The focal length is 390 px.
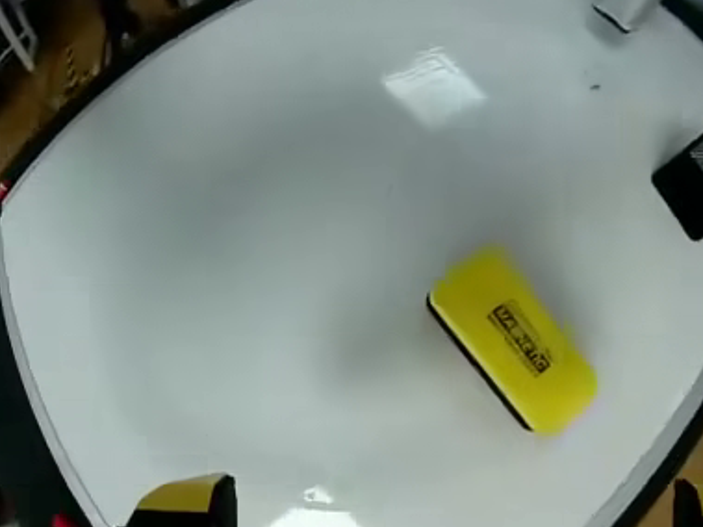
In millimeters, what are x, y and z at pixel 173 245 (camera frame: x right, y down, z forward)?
(-131, -16, 264)

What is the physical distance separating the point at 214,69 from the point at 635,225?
390 millimetres

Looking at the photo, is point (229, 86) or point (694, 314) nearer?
point (694, 314)

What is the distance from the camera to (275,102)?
29.9 cm

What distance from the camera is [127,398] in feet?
0.76

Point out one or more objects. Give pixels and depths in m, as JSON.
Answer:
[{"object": "eraser", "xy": [514, 340], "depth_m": 0.197}]

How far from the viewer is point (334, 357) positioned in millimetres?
228

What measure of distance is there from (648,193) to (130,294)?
410mm

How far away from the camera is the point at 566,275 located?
0.764 ft

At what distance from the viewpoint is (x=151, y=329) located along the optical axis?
0.24 m

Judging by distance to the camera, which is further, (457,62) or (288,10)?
(288,10)

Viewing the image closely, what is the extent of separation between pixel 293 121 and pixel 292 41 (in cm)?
10.6

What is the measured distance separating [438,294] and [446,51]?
0.23m

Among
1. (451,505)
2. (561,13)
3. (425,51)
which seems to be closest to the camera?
(451,505)

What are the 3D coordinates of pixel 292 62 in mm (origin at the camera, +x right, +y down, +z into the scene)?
(-62, -178, 315)

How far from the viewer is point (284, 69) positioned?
0.31m

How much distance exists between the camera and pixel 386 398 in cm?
21.8

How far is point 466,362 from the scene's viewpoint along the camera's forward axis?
0.22 metres
